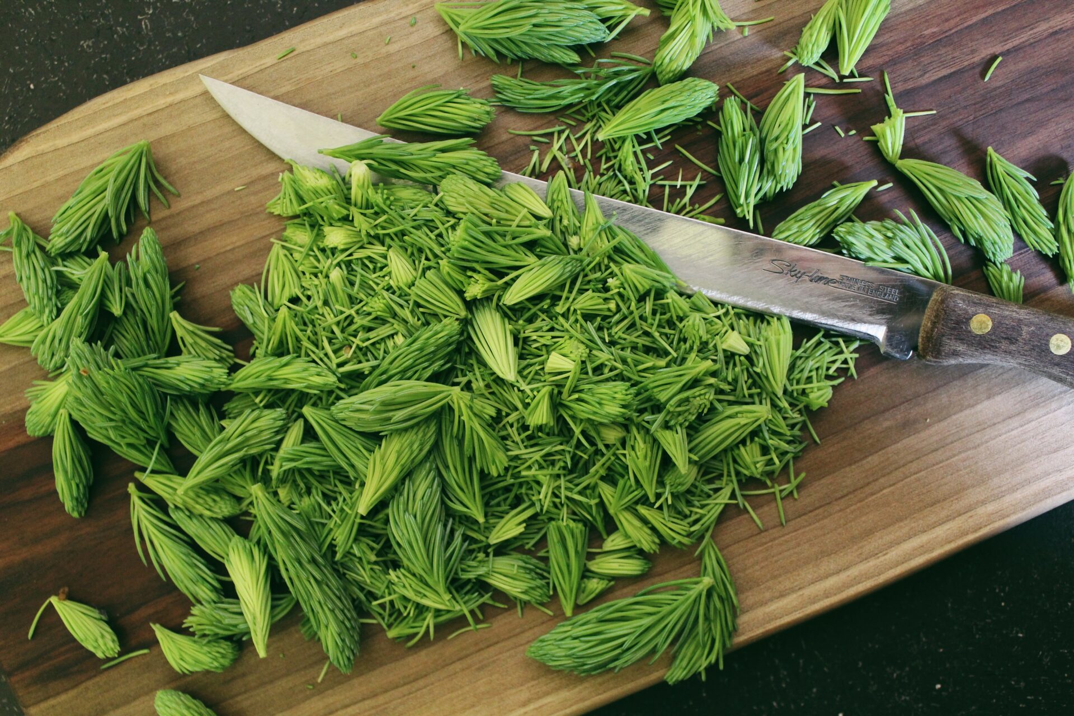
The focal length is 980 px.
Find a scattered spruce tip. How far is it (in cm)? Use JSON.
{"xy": [950, 191], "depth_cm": 28.3}
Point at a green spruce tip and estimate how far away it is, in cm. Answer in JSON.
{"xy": [309, 576], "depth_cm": 27.4}
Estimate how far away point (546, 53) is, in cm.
28.8
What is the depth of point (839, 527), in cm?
28.8
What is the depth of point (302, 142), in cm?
28.8
